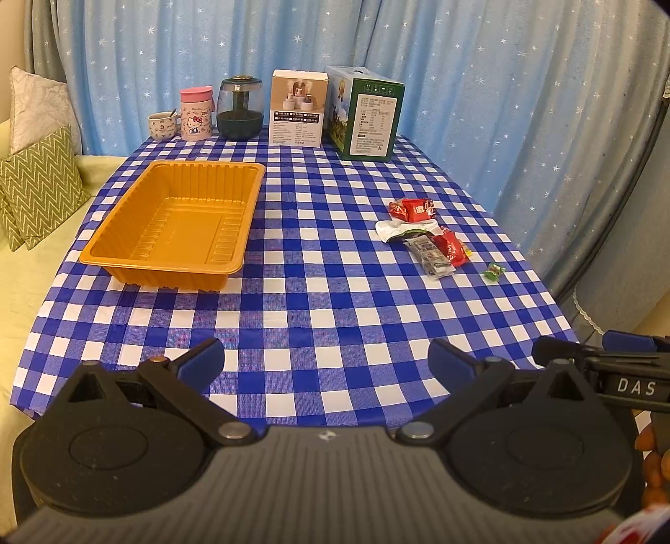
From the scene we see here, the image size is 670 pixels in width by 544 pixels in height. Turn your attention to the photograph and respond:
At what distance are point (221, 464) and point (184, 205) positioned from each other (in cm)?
53.7

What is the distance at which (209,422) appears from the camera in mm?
61

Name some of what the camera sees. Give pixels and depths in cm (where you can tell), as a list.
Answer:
- white box [297,108]: 69.6 cm
- empty orange tray [176,222]: 47.3 cm
- green box [365,112]: 64.7 cm
- dark glass jar [239,108]
- pink Hello Kitty tumbler [196,114]: 70.0 cm
- cup [161,126]: 70.0 cm

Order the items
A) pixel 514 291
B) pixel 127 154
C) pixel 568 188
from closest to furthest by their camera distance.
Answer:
1. pixel 514 291
2. pixel 568 188
3. pixel 127 154

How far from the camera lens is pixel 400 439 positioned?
0.189 ft

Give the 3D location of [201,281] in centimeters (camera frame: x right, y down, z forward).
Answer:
(-15.1, 2.1, 35.7)

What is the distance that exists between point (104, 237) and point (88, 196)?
1.050 m

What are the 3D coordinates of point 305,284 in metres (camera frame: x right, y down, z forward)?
(-0.028, 0.026, 0.412)

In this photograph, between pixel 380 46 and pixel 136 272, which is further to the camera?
pixel 380 46

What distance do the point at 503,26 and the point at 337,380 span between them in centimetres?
110.9

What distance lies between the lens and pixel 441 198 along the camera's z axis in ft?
2.111

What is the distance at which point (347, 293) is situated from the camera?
0.408 m

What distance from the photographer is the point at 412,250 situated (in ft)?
1.575

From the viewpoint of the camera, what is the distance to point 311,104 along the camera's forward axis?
0.691 meters

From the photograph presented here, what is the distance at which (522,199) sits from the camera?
105.6 centimetres

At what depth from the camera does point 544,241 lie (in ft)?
3.620

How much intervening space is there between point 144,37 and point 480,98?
1.223 metres

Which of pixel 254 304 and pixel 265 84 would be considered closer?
pixel 254 304
